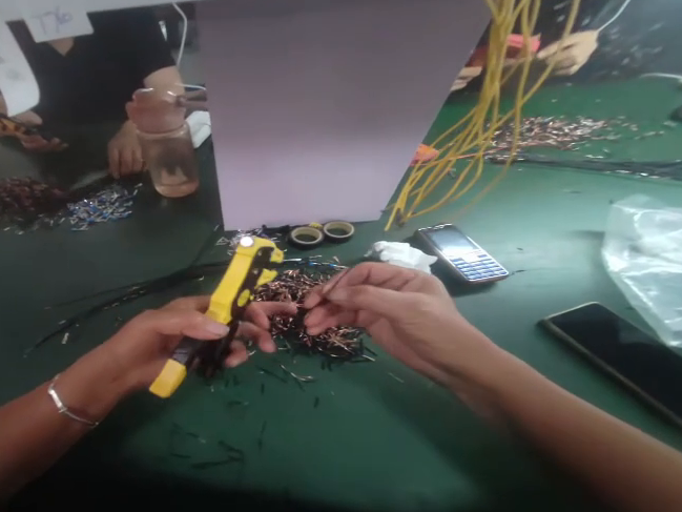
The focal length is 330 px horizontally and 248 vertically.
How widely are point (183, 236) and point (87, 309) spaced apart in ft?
0.652

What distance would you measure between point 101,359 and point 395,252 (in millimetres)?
392

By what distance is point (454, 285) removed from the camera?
19.63 inches

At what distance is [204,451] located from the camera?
272 mm

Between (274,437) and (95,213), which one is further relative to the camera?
(95,213)

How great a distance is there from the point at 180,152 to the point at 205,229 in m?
0.157

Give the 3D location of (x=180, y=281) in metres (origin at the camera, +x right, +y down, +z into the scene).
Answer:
(-0.209, 0.042, 0.410)

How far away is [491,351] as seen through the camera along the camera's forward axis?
0.265 m

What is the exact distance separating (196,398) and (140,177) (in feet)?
1.749

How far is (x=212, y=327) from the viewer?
20.7 centimetres

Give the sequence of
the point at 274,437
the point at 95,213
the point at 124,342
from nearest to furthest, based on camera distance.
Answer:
the point at 124,342, the point at 274,437, the point at 95,213

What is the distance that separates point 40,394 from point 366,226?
48.0 cm

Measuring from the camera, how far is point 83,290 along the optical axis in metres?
0.373

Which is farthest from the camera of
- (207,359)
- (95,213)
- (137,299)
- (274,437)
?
(95,213)

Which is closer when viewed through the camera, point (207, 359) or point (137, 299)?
point (207, 359)

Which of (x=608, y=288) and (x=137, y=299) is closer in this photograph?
(x=137, y=299)

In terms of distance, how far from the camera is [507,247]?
57.6cm

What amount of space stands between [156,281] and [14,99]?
0.297 metres

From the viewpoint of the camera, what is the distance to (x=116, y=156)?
547mm

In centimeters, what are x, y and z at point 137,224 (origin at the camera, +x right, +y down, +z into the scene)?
(-31.9, -7.4, 48.3)

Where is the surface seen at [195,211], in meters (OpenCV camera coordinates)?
(-0.229, -0.100, 0.516)

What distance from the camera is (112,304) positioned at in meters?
0.362

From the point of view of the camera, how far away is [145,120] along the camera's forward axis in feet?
1.368
